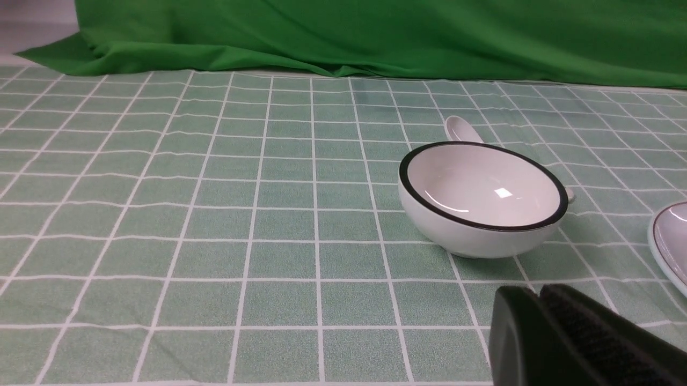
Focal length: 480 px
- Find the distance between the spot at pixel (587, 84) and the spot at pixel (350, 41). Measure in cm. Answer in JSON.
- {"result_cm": 32.4}
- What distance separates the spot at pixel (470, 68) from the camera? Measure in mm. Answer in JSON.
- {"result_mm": 632}
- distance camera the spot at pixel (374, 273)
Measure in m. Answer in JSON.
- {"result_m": 0.329}
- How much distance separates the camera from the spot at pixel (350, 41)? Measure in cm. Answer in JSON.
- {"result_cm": 61.4}
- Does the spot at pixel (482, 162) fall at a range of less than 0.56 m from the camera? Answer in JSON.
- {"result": true}
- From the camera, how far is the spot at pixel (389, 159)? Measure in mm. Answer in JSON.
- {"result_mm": 457}
